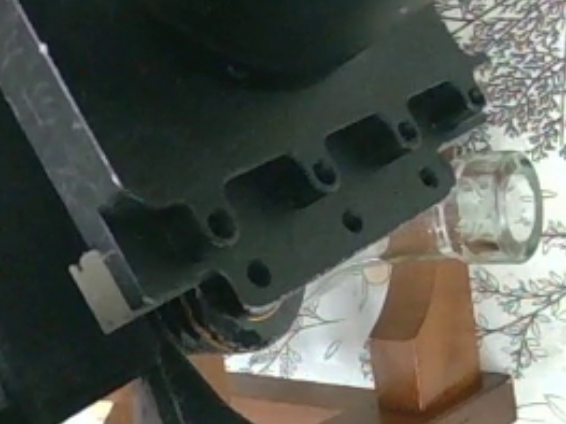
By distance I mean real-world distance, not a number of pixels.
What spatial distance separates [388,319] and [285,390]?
0.044m

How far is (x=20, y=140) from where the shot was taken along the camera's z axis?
0.121 m

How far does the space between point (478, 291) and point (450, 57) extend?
0.171 metres

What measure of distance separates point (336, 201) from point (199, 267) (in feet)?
0.080

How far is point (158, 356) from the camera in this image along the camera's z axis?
122 millimetres

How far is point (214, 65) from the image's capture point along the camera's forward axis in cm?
11.3

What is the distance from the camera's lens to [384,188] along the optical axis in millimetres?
132

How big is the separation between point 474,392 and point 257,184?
7.65 inches

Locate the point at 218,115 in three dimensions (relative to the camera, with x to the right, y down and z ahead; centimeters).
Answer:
(-0.8, -1.2, 11.3)

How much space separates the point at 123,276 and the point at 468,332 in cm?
21.3

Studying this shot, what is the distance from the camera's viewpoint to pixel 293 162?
0.387 feet

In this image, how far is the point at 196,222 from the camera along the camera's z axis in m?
0.107

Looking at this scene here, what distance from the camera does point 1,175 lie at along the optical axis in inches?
4.68

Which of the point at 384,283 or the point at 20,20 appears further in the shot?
the point at 384,283

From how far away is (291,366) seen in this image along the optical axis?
331 mm

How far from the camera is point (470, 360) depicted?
30.4 cm

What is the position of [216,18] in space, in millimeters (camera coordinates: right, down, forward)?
(-8, -22, 107)

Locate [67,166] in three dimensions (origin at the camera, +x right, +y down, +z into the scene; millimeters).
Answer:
(-25, -5, 106)
